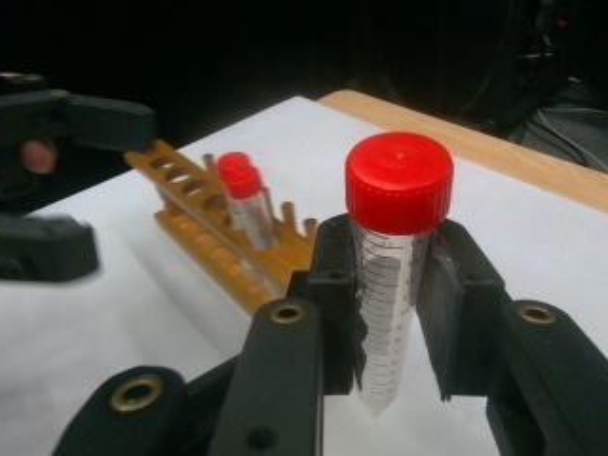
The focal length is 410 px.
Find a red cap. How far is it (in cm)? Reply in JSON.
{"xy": [399, 166], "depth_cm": 7.0}
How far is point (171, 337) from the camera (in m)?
0.315
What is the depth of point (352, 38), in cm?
155.0
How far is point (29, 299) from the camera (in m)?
0.359
